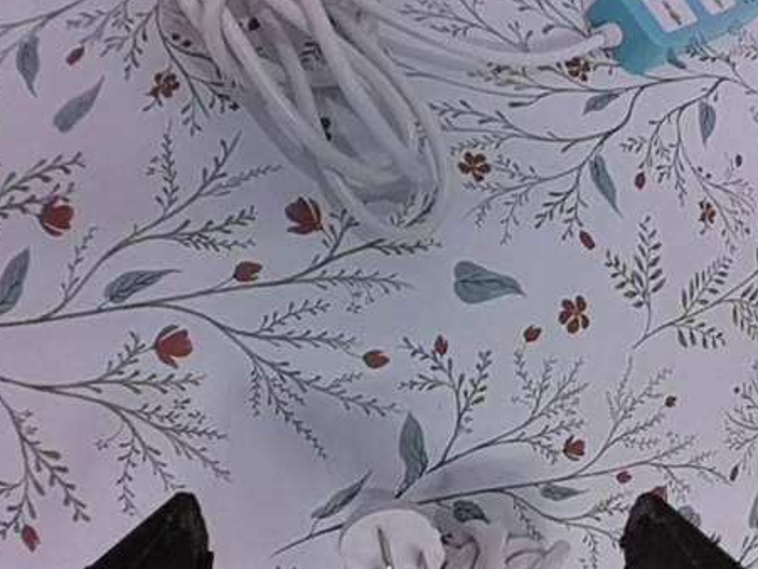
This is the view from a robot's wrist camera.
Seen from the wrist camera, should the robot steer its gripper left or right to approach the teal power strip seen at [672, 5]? right
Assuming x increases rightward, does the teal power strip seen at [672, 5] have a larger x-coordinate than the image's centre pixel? yes
